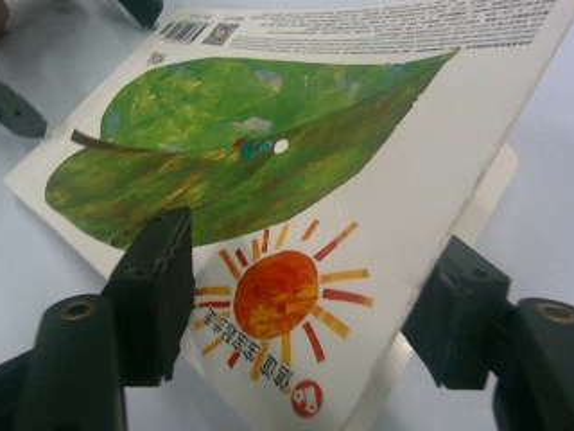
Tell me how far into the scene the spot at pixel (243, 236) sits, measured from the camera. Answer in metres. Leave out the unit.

0.10

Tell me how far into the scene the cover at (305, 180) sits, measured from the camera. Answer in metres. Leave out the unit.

0.10

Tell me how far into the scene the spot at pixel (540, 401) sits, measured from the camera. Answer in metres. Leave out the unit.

0.06

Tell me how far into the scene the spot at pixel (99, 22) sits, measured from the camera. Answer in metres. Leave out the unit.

0.23

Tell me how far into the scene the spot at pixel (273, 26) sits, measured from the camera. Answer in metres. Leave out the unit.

0.17

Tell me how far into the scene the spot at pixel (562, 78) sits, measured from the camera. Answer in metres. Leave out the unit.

0.18

